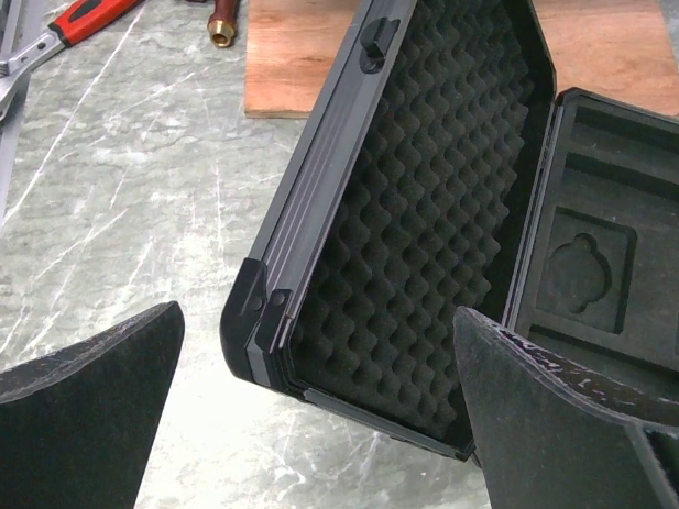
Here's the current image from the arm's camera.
Estimate the distance from the camera to the point at column 646, row 302. In cm, please.

36.0

Estimate the distance from the camera to the point at column 84, row 405. In cm, please.

9.1

Estimate the distance from the camera to the point at column 394, row 435. In cm, please.

25.9

Estimate the distance from the camera to the point at column 230, row 420. In cm, please.

36.9

Estimate the distance from the camera to the point at column 379, row 114. In cm, please.

25.2

Estimate the distance from the camera to the point at column 308, row 490. In cm, please.

35.6

In three-dimensional space, how far apart are the point at column 646, row 302 and the point at column 379, row 114? In cm, please.

26.3

